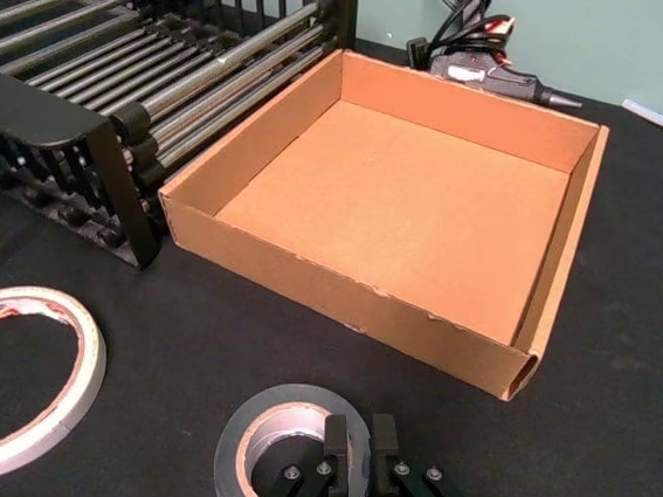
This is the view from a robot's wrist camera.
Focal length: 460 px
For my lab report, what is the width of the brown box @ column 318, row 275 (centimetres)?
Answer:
20.1 cm
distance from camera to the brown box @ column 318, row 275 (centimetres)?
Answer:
21.8 cm
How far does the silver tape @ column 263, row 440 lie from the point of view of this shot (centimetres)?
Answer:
19.4 cm
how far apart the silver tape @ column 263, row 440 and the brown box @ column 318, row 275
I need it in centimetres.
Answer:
7.7 cm
